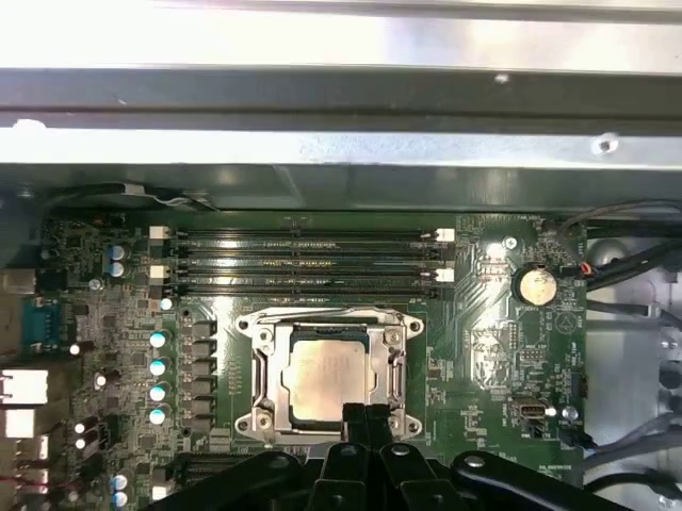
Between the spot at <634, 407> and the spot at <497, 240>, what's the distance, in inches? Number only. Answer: 5.2
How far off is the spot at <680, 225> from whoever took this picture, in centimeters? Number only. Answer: 24.5
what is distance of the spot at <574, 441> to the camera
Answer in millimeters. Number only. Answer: 226
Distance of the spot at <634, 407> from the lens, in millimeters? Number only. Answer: 248
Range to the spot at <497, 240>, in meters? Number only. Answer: 0.233
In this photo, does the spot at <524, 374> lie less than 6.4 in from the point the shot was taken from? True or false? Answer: false
